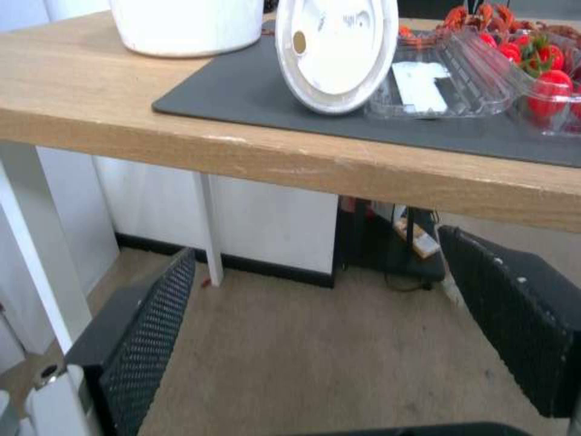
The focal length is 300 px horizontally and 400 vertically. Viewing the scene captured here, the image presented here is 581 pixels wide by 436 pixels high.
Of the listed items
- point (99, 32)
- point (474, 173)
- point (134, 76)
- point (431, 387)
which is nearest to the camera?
point (474, 173)

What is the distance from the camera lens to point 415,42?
1.224 ft

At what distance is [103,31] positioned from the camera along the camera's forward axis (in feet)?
1.54

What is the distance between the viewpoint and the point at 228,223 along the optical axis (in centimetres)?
108.6

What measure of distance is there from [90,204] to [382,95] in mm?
1117

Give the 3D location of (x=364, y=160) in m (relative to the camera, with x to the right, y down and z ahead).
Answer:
(0.050, -0.031, 0.196)

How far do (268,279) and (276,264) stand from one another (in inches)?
2.22

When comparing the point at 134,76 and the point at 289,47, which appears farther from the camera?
the point at 134,76

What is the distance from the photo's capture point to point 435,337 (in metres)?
1.00

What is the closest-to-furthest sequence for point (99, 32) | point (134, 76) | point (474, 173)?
1. point (474, 173)
2. point (134, 76)
3. point (99, 32)

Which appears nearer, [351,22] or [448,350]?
[351,22]

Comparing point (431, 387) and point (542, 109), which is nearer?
point (542, 109)

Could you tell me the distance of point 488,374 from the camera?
92.5 cm

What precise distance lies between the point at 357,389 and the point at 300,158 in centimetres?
81.0

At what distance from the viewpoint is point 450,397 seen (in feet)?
2.85

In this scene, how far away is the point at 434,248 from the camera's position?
117.7 centimetres

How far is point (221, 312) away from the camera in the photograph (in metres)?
1.03

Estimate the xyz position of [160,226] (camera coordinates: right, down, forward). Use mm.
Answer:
(-497, 12, 1136)

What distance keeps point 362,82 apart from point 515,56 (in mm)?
171

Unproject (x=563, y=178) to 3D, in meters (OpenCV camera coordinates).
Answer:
(0.171, -0.021, 0.182)

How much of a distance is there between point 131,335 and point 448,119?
24.5 centimetres

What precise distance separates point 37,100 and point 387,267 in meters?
1.07

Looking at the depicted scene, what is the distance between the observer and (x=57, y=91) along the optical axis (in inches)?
11.02
